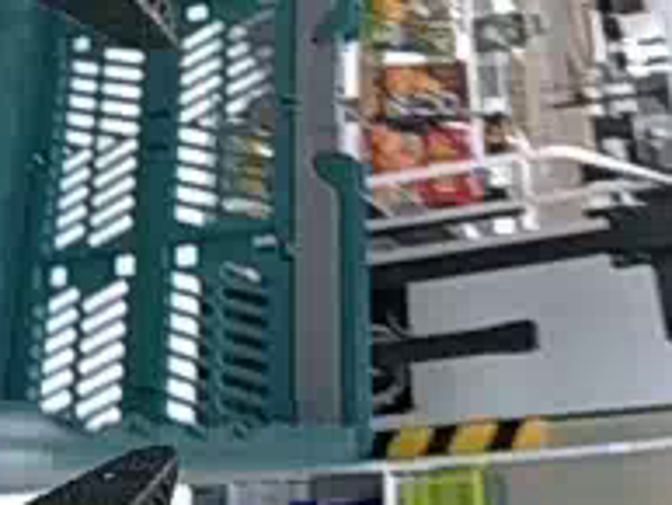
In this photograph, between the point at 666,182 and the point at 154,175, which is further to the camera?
the point at 666,182

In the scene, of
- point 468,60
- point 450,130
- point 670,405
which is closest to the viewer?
point 468,60

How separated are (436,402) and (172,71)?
183.4cm

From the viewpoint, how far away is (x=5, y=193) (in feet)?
1.79

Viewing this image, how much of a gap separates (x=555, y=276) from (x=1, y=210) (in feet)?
5.98

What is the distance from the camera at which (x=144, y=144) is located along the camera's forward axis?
0.53 meters

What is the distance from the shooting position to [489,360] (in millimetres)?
2182

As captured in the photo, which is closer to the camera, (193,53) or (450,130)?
(193,53)

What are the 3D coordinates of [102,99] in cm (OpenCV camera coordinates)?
(-15.5, -10.5, 55.4)

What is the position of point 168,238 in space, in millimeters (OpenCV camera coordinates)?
(-100, -9, 498)

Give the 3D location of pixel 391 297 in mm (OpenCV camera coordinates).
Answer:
(184, 142, 2394)

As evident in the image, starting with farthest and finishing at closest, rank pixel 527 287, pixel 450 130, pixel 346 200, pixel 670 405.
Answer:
pixel 527 287
pixel 670 405
pixel 450 130
pixel 346 200

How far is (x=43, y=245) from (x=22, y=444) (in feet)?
1.11

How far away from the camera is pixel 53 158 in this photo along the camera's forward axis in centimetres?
56.2

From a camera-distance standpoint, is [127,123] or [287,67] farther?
[127,123]

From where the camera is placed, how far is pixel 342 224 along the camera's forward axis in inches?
17.53

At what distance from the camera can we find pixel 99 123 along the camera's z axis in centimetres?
54.9

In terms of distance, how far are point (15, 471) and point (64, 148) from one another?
36.6 cm

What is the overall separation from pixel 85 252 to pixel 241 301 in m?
0.12

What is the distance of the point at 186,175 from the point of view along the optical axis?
0.51 m

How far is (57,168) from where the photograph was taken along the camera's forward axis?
0.56 m

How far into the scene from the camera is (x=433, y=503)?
1812mm

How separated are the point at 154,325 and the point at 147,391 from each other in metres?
0.04
